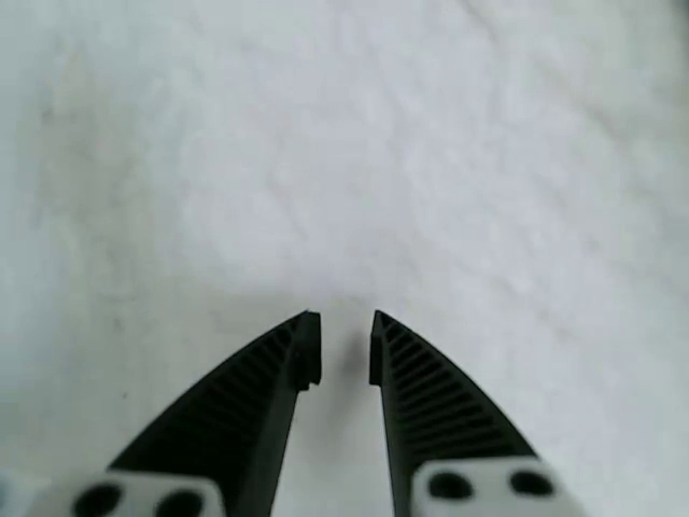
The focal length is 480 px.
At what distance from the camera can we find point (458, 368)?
0.104 metres

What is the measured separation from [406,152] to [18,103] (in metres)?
0.125

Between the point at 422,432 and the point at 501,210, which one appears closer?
the point at 422,432

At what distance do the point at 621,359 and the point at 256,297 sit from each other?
0.098 metres

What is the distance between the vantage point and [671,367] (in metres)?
0.121

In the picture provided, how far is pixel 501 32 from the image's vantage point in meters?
0.130

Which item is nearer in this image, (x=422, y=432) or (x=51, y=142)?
(x=422, y=432)

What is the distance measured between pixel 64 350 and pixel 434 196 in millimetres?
122

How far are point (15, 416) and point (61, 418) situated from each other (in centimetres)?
1.7

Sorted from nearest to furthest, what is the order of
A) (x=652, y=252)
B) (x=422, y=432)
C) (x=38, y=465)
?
(x=422, y=432) → (x=652, y=252) → (x=38, y=465)

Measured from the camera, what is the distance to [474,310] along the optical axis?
0.425 ft

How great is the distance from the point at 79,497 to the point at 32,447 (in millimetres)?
105

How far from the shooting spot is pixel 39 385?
0.501ft

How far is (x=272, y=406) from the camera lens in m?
0.097

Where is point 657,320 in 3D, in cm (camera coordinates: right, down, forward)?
(7.8, 1.6, 12.1)

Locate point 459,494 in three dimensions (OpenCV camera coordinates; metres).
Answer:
(0.018, 0.036, 0.074)

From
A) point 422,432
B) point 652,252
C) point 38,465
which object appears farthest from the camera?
point 38,465

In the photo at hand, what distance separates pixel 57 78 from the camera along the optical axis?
0.153 meters

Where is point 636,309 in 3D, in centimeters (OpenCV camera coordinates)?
(7.3, 1.3, 12.2)

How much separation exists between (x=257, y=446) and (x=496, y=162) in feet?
0.300

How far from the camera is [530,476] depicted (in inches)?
2.98

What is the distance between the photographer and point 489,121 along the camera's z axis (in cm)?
13.0

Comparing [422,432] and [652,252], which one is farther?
[652,252]
